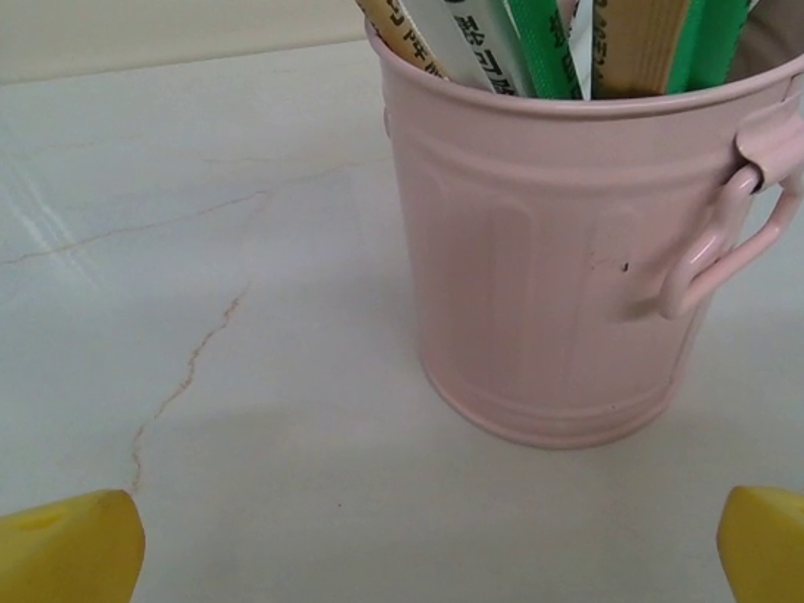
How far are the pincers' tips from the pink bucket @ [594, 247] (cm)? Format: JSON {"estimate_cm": 6.1}
